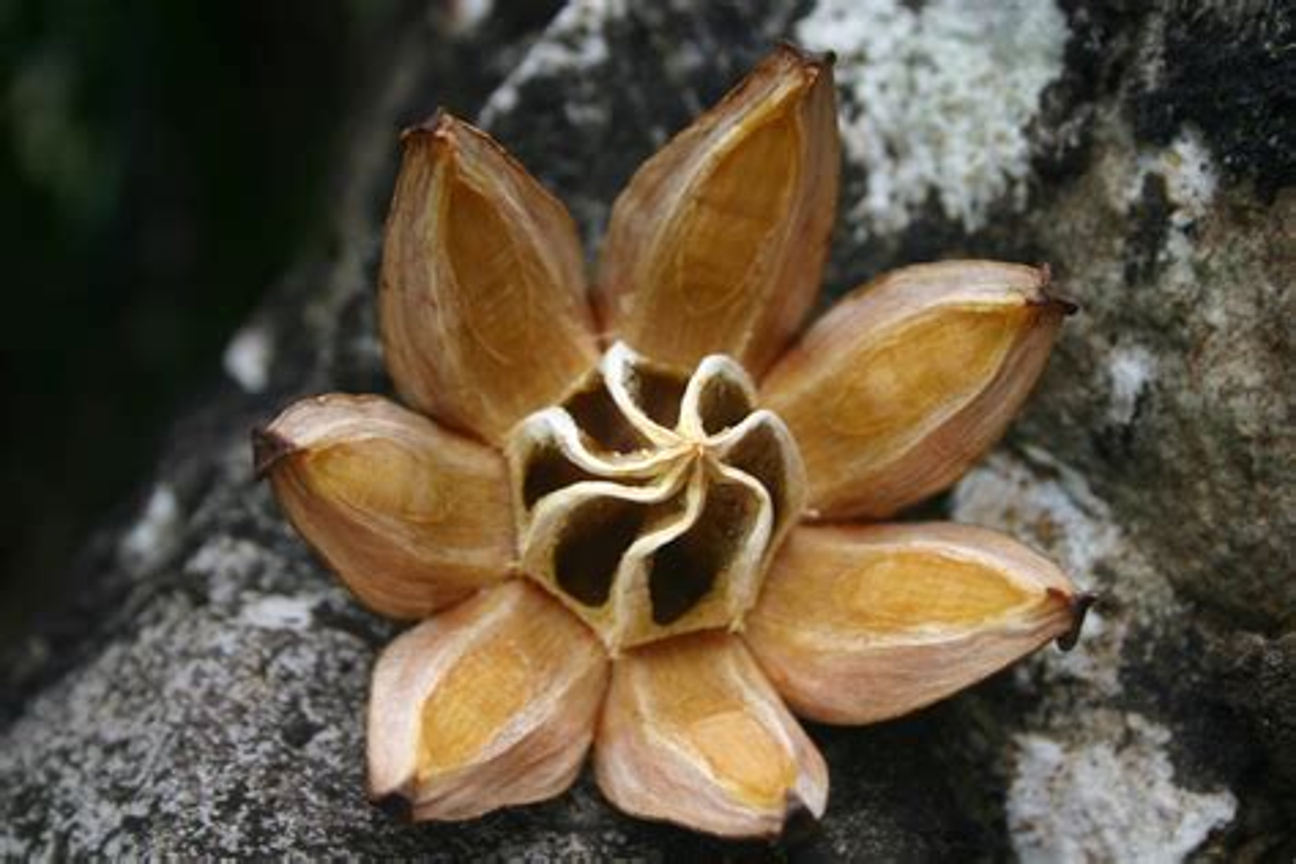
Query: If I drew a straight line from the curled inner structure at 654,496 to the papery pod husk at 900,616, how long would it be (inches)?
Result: 1.0
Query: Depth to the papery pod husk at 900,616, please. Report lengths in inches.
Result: 9.8
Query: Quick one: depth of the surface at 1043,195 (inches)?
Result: 10.8
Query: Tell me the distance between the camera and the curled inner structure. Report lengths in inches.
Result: 9.6
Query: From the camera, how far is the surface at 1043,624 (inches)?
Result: 9.4
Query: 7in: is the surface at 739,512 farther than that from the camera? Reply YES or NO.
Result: YES
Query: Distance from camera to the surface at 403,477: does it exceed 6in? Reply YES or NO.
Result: YES
